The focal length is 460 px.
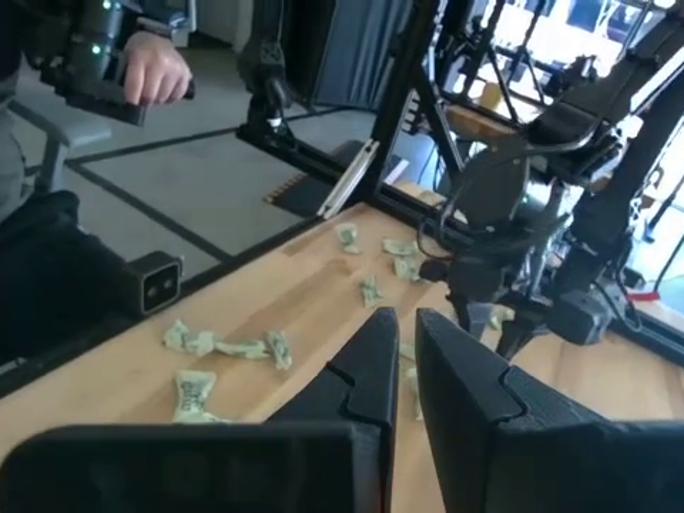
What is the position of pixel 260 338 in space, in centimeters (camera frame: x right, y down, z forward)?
(-7.9, 8.0, 46.1)

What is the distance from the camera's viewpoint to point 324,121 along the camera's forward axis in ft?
12.021

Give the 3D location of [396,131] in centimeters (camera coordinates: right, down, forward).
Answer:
(8.6, -19.4, 71.5)

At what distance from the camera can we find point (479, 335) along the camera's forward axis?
1.587 ft

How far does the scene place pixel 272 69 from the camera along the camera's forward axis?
0.816 m

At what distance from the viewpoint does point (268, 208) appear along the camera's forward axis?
236.4cm

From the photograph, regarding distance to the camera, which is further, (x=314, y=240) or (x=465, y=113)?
(x=465, y=113)

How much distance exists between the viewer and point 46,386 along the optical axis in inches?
14.24

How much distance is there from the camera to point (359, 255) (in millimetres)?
641

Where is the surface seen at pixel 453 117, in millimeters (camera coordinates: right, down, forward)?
(401, -498, 1633)

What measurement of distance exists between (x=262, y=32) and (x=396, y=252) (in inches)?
18.25

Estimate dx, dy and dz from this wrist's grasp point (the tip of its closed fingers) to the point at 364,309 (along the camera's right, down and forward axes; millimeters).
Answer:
(9, 44, 433)

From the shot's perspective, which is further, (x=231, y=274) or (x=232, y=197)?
(x=232, y=197)

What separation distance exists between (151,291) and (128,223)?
169.5 cm

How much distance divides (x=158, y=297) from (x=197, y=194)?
196.2cm

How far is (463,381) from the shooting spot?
7.2 cm

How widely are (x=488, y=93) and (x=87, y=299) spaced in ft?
5.521

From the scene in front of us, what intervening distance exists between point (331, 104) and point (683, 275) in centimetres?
293.6

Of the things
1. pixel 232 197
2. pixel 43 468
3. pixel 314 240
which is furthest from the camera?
pixel 232 197

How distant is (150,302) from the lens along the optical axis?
1.417 ft

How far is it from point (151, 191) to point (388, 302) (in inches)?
75.92

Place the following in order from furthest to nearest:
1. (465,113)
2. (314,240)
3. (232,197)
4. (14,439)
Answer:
(232,197) > (465,113) > (314,240) > (14,439)

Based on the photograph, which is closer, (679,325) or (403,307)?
(403,307)

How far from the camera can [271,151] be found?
0.873m

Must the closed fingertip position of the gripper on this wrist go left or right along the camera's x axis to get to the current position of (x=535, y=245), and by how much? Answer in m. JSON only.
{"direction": "right", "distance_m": 0.152}

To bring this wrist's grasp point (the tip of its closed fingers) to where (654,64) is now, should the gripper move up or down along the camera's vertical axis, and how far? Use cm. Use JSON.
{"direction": "up", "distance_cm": 19.7}

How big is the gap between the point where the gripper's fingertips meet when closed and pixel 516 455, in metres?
0.054
